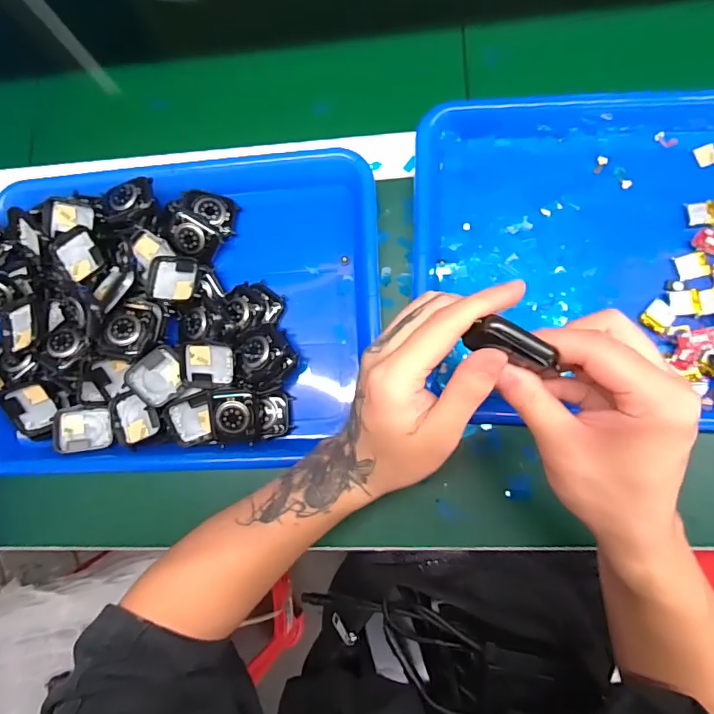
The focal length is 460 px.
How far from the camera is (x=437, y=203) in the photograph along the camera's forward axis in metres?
0.38

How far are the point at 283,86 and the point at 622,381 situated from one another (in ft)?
3.45

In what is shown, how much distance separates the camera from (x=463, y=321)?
22.7 cm

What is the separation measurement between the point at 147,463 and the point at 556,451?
300 mm

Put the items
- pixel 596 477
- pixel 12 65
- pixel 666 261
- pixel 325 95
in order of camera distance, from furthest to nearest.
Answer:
pixel 325 95 > pixel 12 65 > pixel 666 261 > pixel 596 477

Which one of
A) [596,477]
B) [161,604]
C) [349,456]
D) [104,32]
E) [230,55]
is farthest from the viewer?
[230,55]

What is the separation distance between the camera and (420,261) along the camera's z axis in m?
0.35

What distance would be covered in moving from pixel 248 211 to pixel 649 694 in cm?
44.0

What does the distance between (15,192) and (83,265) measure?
9.6 centimetres

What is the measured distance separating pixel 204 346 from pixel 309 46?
2.900 feet

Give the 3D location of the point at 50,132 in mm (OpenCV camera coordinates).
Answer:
(-518, -379, 781)

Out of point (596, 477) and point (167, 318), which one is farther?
point (167, 318)

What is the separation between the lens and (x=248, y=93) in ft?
3.30

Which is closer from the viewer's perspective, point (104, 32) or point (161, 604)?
point (161, 604)

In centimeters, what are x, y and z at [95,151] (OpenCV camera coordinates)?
(-48.7, -38.3, 86.4)

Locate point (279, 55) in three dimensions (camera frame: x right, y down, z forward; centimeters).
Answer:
(-16.3, -63.7, 97.8)

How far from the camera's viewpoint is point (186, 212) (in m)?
0.37

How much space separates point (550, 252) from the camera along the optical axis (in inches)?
14.20

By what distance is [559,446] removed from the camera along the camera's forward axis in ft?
0.76

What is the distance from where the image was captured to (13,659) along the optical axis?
566 millimetres

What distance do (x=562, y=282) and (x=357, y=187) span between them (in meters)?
0.18

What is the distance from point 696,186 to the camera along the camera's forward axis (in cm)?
35.8

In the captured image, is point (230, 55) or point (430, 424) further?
point (230, 55)
